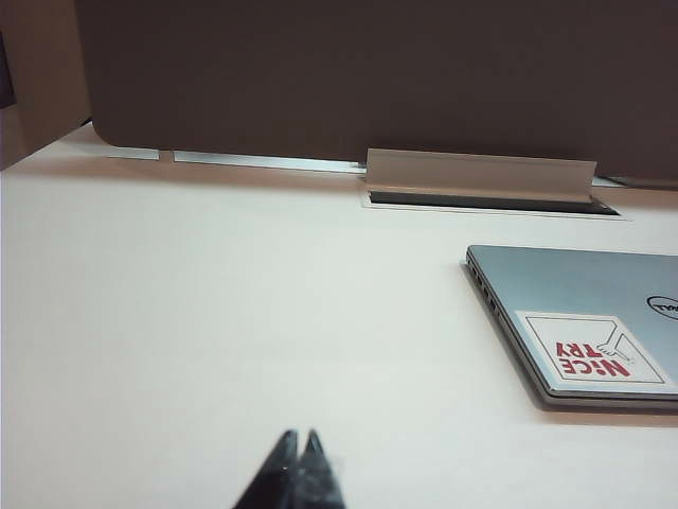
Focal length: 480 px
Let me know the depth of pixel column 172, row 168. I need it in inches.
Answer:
I'd estimate 29.6 inches.
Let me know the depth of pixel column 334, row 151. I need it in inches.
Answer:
I'd estimate 30.2 inches.
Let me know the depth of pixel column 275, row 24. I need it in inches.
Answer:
I'd estimate 26.4 inches.
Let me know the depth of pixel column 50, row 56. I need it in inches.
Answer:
I'd estimate 43.5 inches.
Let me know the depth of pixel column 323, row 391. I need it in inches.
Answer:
I'd estimate 13.4 inches.
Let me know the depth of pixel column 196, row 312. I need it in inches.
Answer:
I'd estimate 16.3 inches.
